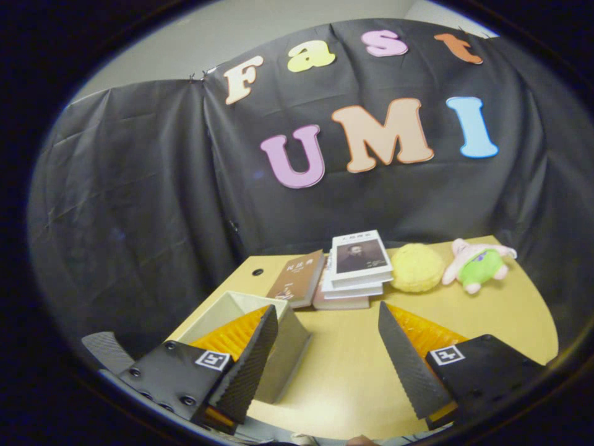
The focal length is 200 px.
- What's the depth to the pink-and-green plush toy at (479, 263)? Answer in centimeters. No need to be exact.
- 36 centimeters.
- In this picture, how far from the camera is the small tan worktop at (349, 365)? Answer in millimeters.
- 329 millimeters.
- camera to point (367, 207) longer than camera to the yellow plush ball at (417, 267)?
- Yes.
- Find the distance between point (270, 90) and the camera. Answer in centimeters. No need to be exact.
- 83 centimeters.
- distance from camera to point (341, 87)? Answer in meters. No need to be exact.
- 0.69 meters.
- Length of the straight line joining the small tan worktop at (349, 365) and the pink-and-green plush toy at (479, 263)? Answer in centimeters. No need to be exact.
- 44 centimeters.
